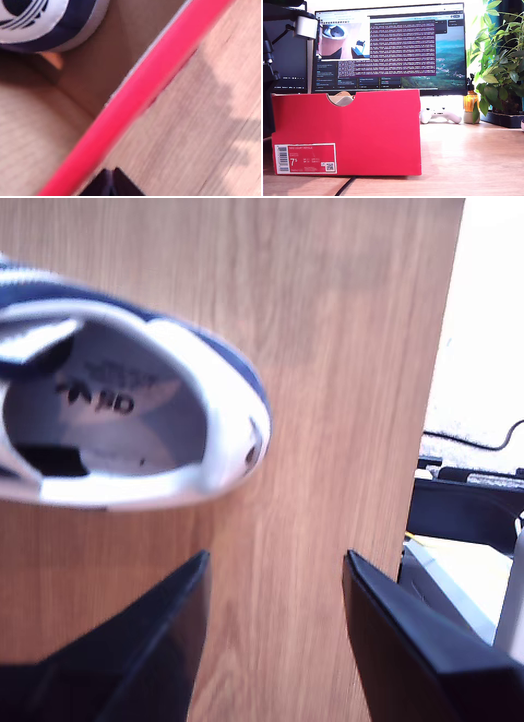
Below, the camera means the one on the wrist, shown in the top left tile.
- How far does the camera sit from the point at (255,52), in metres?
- 0.181 metres.
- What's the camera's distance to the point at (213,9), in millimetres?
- 76 millimetres.
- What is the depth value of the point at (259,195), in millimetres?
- 189 millimetres.
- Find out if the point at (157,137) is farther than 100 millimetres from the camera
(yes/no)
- Yes.
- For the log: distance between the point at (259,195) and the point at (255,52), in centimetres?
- 7.3 centimetres.
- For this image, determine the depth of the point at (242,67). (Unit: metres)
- 0.183 metres.
